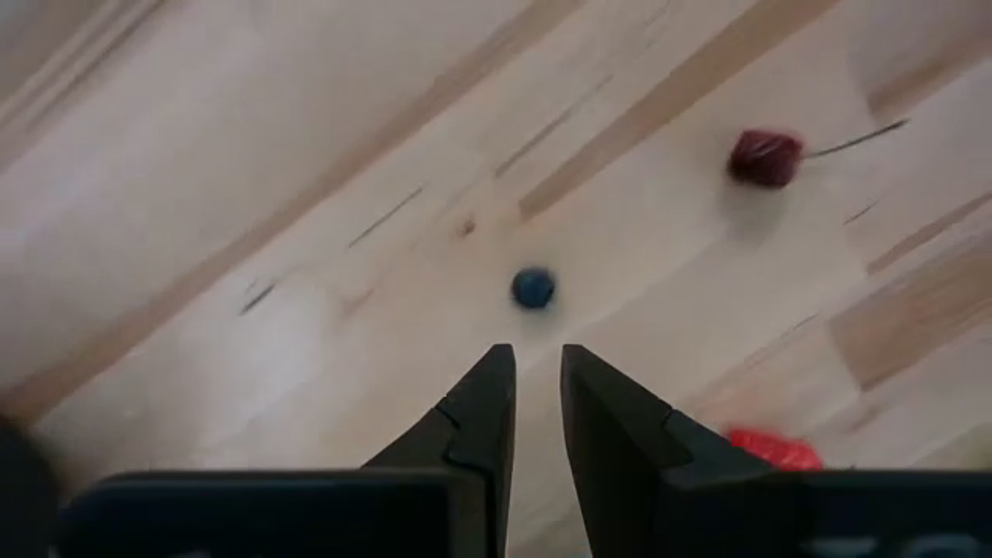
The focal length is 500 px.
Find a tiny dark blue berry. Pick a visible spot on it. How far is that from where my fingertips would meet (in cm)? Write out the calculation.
Where the fingertips would meet: pixel (546, 371), depth ≈ 11.0 cm
Tiny dark blue berry: pixel (532, 287), depth ≈ 16.1 cm
Forward = object depth − fingertip depth = 16.1 − 11.0 = 5.1 cm
Right of the fingertips ≈ 0.0 cm
Down from the fingertips ≈ -1.8 cm
Total distance = √(forward² + right² + down²) = √(5.1² + 0.0² + (-1.8)²) = 5.4 cm
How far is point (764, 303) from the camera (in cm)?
17.8
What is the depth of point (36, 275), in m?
0.15
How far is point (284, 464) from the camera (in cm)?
18.2
